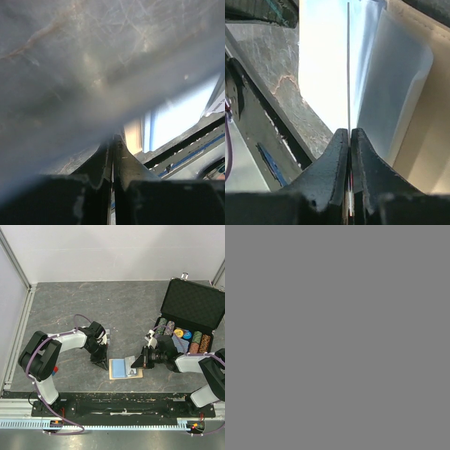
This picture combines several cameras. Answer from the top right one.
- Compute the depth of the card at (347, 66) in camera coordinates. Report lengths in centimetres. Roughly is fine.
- 18 centimetres
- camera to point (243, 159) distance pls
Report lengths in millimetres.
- 526 millimetres
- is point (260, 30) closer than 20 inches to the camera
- Yes
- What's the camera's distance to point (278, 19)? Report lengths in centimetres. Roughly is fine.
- 22 centimetres
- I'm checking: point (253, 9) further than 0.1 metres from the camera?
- Yes
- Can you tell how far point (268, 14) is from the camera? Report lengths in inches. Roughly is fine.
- 9 inches
